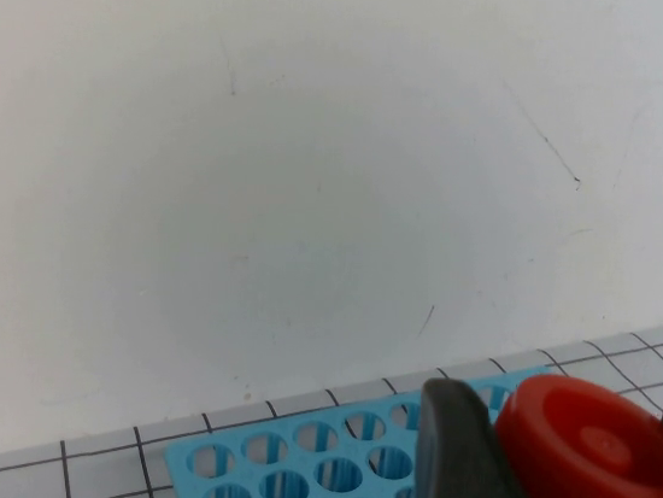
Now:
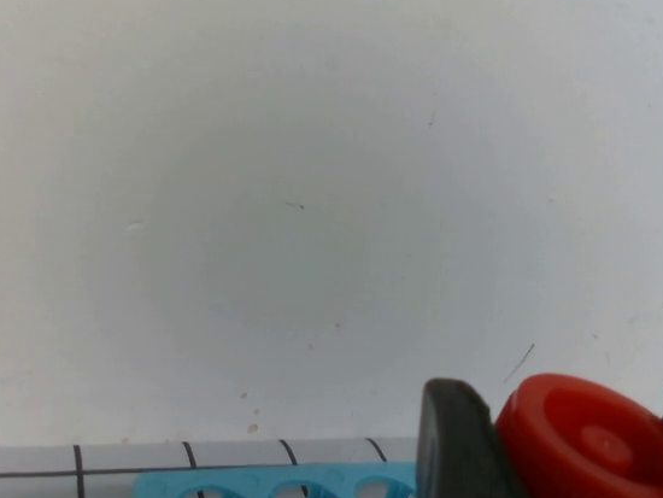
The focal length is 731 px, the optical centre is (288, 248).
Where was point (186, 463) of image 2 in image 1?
[204, 427]
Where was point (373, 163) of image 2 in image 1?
[283, 223]
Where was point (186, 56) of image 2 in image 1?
[147, 193]
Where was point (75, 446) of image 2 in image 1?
[134, 427]
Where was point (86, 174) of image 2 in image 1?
[103, 271]
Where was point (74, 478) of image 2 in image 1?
[136, 448]
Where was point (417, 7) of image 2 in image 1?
[287, 128]
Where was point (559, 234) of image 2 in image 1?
[428, 235]
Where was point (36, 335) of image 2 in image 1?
[95, 368]
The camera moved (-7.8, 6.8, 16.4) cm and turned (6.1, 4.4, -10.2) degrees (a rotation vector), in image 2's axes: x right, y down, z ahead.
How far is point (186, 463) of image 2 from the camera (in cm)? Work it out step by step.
Same point in image 1: (204, 427)
Lens distortion: small
With the camera's turn undone = (204, 427) rotated by (-6.1, -4.4, 10.2) degrees = (104, 491)
Shift in x = 104 - 186 = -82 px
Pixels from centre = 104 - 288 = -184 px
Depth = (focal length * move right - pixels from centre * move ahead) / shift = (731 * (-7.8) - (-184) * 16.4) / (-82) = (-5701.8 - (-3017.6)) / (-82) = -2684.2 / (-82) = 32.7 cm
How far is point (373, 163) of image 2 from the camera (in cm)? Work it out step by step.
Same point in image 1: (283, 223)
Lens distortion: small
With the camera's turn undone = (283, 223) rotated by (-6.1, -4.4, 10.2) degrees = (224, 295)
Shift in x = 224 - 373 = -149 px
Pixels from centre = 224 - 288 = -64 px
Depth = (focal length * move right - pixels from centre * move ahead) / shift = (731 * (-7.8) - (-64) * 16.4) / (-149) = (-5701.8 - (-1049.6)) / (-149) = -4652.2 / (-149) = 31.2 cm
